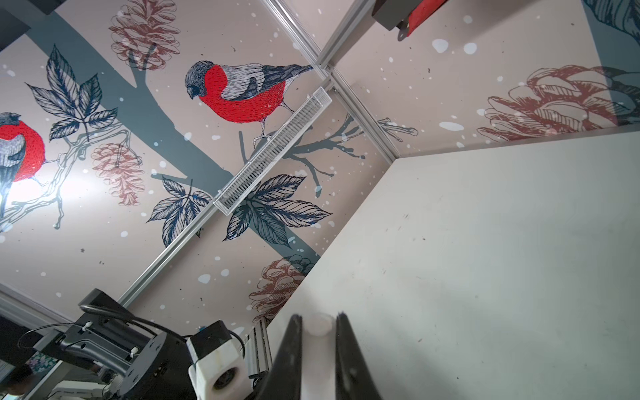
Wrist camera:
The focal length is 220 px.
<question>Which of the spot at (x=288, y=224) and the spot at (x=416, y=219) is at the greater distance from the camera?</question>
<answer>The spot at (x=288, y=224).</answer>
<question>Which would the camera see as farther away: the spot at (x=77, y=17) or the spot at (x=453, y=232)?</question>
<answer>The spot at (x=77, y=17).</answer>
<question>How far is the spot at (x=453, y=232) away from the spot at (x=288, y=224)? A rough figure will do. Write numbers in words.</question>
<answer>Fifty-one centimetres.</answer>
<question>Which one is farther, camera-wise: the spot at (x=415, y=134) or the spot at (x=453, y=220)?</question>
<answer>The spot at (x=415, y=134).</answer>
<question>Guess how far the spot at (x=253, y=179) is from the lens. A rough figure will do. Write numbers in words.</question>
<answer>Sixty-seven centimetres.</answer>
